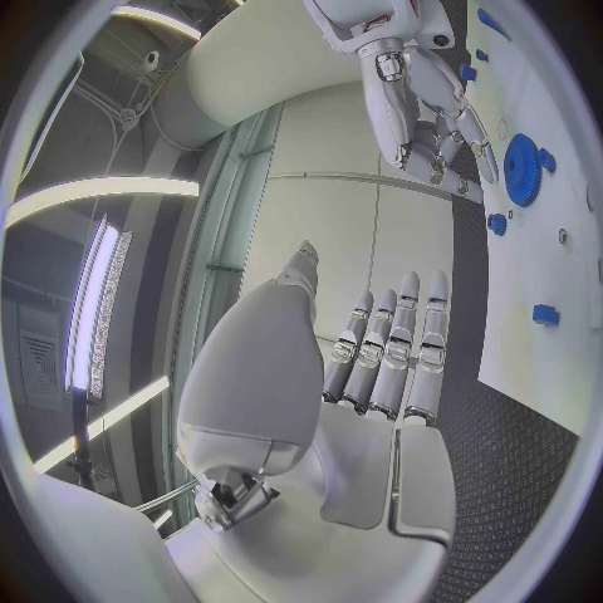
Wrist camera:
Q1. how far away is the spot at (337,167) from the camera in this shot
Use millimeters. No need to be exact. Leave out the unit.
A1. 1009

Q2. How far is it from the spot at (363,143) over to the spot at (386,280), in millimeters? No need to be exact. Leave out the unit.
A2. 791

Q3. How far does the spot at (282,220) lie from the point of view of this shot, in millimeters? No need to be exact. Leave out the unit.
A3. 1149

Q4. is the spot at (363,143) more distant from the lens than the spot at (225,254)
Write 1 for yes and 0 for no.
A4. 0

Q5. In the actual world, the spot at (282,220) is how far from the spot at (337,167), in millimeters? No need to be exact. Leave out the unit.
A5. 488

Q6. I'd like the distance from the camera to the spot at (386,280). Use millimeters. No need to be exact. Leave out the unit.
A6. 869

